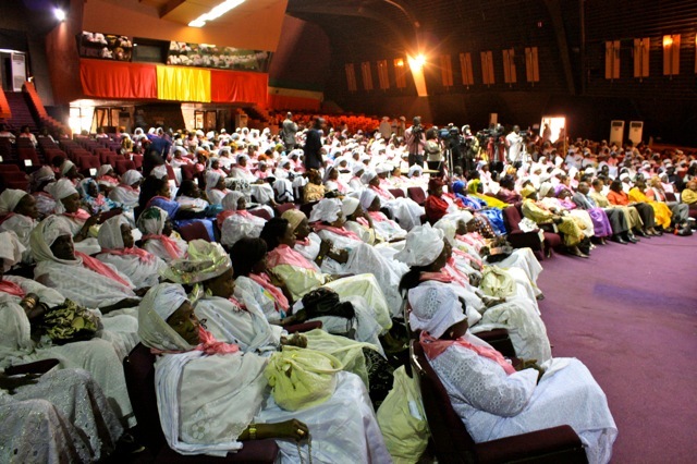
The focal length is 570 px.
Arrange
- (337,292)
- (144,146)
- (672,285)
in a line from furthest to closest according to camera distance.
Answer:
(144,146) → (672,285) → (337,292)

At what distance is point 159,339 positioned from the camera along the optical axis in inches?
86.0

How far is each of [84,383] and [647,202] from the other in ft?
29.8

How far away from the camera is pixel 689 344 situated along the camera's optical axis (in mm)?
4262

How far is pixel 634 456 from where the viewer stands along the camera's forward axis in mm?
2727

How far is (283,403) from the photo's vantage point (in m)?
2.30

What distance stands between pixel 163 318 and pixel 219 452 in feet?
1.79

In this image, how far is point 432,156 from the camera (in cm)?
1180

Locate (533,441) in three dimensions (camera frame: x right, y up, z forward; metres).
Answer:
(0.66, -0.75, 2.04)

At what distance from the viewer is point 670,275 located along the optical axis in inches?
253

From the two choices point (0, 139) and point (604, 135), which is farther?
point (604, 135)

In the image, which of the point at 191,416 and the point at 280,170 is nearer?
the point at 191,416

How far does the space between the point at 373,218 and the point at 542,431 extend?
4.60 m

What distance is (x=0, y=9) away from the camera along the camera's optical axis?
20.1m

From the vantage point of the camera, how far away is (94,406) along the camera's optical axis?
2484 millimetres

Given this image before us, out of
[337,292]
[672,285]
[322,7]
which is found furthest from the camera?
[322,7]

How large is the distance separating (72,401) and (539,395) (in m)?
1.97

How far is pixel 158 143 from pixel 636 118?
504 inches

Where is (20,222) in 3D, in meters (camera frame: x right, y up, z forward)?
(-2.92, 0.08, 5.04)

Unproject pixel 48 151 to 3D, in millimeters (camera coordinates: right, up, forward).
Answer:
(-5220, 1393, 9859)

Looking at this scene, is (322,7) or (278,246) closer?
(278,246)

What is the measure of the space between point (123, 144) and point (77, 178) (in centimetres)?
566

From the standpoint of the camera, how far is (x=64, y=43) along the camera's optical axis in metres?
18.0
